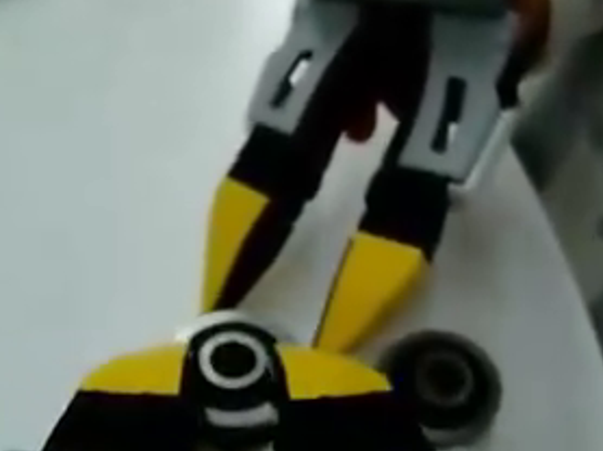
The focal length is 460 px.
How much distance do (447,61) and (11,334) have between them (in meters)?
0.180

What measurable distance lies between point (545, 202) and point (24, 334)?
0.289 meters

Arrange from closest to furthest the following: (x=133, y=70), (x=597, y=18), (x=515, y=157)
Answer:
(x=597, y=18), (x=515, y=157), (x=133, y=70)

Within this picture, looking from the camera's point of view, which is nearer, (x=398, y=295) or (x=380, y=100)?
(x=398, y=295)

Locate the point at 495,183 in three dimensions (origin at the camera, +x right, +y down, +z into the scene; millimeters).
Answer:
(111, -19, 246)

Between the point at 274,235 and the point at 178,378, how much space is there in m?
0.077

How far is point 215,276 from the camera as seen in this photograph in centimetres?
15.5

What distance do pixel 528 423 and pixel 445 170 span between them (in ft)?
0.313

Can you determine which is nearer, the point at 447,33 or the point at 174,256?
the point at 447,33

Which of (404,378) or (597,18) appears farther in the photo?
(597,18)

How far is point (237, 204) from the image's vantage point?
0.157 meters

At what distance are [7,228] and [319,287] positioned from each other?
0.459ft

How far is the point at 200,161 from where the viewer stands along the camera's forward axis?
0.235 meters

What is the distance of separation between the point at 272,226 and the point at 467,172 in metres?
0.068

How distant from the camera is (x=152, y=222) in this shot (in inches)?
7.75

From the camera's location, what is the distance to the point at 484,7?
13.6cm

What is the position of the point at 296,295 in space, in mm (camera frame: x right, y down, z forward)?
(-2, 27, 177)

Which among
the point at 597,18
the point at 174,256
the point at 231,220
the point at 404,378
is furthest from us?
the point at 597,18

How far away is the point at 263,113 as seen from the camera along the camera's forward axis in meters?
0.165

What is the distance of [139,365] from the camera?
10.0 cm

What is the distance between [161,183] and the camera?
219 mm

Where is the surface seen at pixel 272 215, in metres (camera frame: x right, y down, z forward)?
(-0.010, -0.003, 0.158)

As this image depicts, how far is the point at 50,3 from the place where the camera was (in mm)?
456
